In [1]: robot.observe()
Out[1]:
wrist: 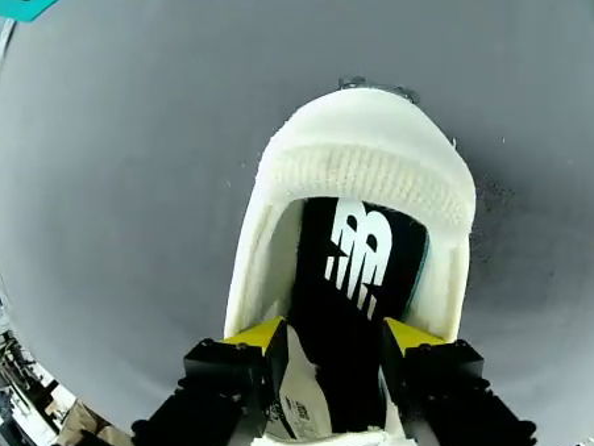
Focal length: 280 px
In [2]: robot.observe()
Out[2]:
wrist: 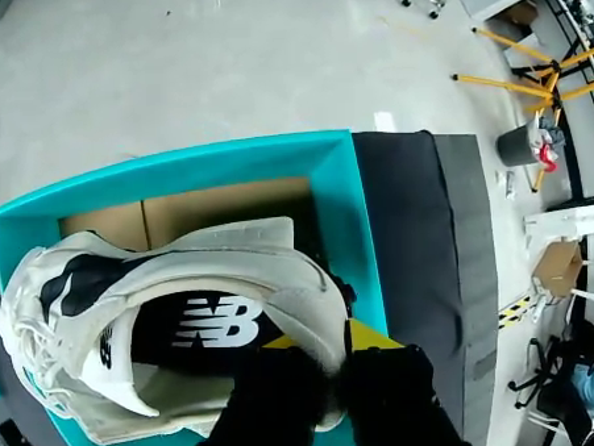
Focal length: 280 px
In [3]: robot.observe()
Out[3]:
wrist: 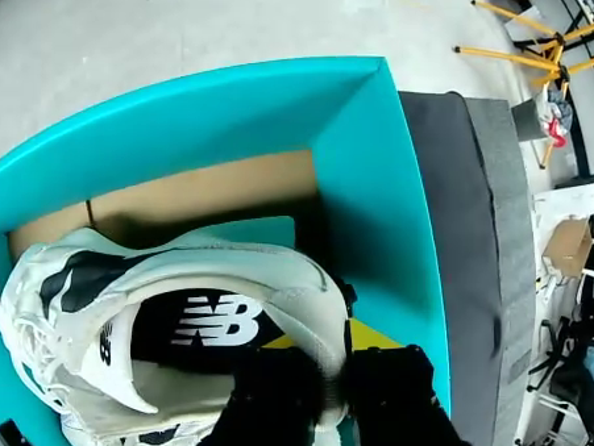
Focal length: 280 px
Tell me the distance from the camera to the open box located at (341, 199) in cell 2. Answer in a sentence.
It's about 23.6 centimetres away.
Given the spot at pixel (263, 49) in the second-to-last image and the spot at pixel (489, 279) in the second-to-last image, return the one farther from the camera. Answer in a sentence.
I'd go with the spot at pixel (263, 49) in the second-to-last image.
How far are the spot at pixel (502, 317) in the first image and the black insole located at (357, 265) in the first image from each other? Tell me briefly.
About 14.4 centimetres, straight-line.
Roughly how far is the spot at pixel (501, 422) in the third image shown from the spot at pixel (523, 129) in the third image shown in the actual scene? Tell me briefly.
About 147.2 centimetres.
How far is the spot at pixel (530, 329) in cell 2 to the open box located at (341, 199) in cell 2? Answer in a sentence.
It's about 214.2 centimetres.
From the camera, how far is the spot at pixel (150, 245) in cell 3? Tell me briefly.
Approximately 21.0 centimetres.
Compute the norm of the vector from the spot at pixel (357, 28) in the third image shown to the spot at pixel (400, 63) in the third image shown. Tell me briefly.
approx 27.2 centimetres
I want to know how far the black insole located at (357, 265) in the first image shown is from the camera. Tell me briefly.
Around 11.4 centimetres.
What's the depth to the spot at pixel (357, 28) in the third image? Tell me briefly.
Somewhere near 104.8 centimetres.
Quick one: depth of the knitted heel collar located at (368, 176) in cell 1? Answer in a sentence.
It's 7.4 centimetres away.
